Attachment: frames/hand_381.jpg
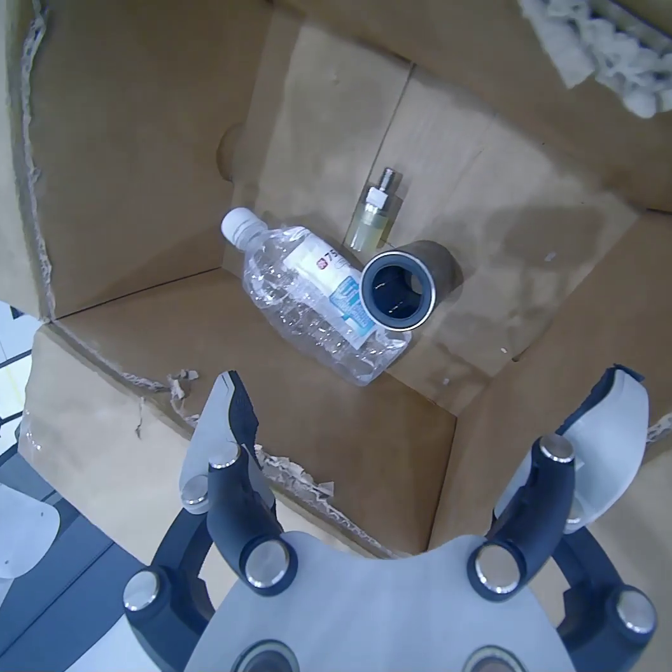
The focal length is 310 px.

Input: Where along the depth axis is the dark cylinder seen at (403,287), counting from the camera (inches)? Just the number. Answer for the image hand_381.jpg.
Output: 9.3
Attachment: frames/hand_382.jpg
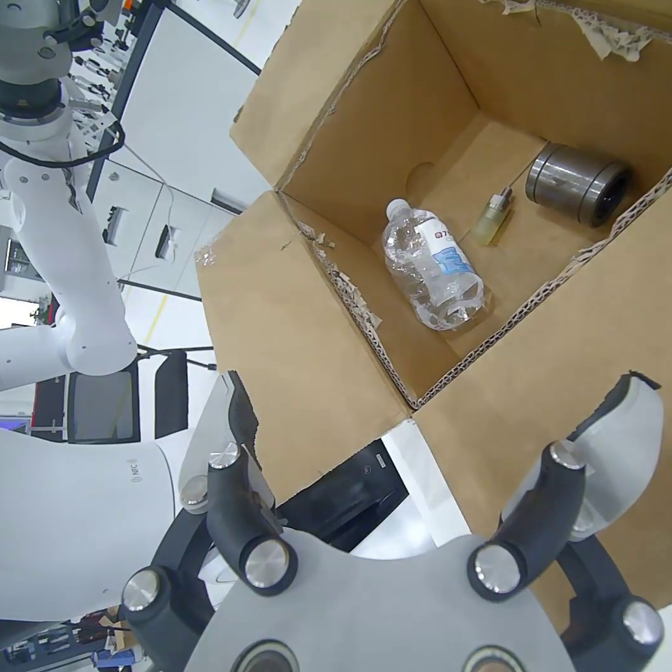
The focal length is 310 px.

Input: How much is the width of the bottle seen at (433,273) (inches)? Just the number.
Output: 3.2
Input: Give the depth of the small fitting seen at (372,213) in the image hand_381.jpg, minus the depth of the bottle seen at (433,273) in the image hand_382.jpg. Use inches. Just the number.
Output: -3.8
